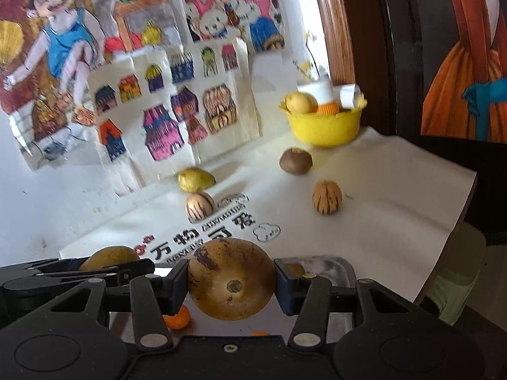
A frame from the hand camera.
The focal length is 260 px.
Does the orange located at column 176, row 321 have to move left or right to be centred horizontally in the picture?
Right.
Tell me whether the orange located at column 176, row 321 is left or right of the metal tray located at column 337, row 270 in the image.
Left.
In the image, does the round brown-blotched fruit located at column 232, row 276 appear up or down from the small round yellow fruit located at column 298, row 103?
Down.
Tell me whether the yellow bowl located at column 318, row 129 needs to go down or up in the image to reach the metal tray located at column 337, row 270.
Down.
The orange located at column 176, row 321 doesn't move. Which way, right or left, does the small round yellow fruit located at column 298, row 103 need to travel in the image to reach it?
Left.
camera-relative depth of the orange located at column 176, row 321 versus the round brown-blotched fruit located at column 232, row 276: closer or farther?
Farther.
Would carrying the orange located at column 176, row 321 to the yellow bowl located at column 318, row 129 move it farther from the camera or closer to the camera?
Farther.
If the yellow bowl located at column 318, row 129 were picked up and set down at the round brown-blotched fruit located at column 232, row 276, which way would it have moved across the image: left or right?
Left.
